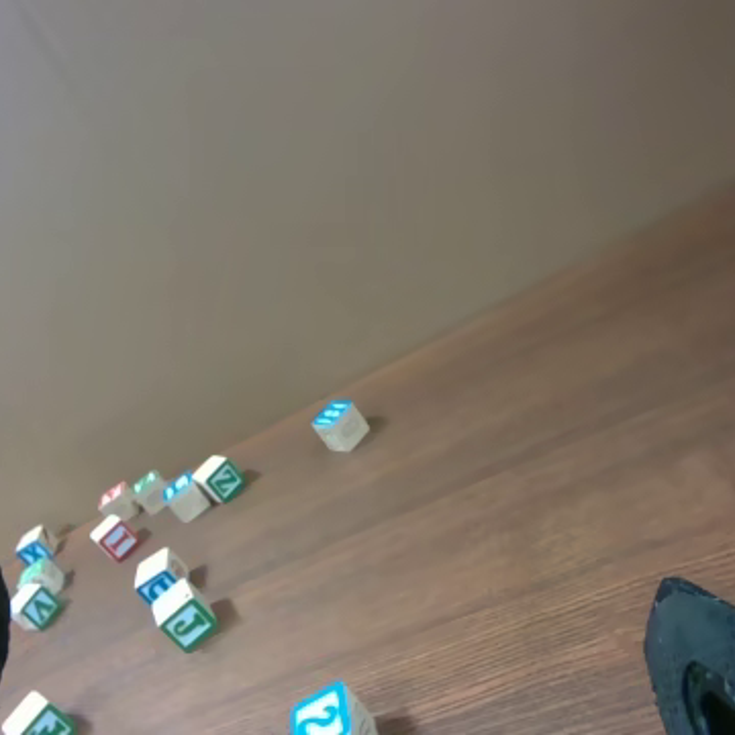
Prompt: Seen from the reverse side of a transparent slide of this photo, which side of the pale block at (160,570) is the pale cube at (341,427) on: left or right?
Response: left

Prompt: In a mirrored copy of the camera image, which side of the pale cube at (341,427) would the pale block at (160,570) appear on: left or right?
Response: right

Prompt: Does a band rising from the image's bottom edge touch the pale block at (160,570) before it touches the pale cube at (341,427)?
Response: yes

